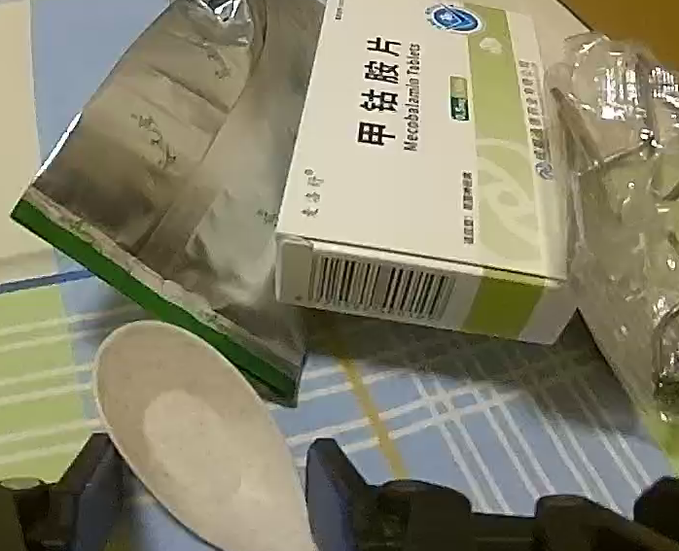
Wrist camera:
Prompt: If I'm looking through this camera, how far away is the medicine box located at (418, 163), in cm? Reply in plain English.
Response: Seen from the camera, the medicine box located at (418, 163) lies at a depth of 17.5 centimeters.

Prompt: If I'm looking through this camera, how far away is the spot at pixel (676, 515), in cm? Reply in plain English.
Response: Seen from the camera, the spot at pixel (676, 515) lies at a depth of 13.2 centimeters.

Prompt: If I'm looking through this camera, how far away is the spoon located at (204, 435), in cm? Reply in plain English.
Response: Seen from the camera, the spoon located at (204, 435) lies at a depth of 16.1 centimeters.

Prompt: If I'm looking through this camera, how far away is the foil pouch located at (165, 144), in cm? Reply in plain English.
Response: Seen from the camera, the foil pouch located at (165, 144) lies at a depth of 16.9 centimeters.

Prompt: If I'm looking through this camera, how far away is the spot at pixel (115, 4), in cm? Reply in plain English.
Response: Seen from the camera, the spot at pixel (115, 4) lies at a depth of 30.2 centimeters.

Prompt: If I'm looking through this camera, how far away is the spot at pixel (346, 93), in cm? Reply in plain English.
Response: Seen from the camera, the spot at pixel (346, 93) lies at a depth of 19.1 centimeters.

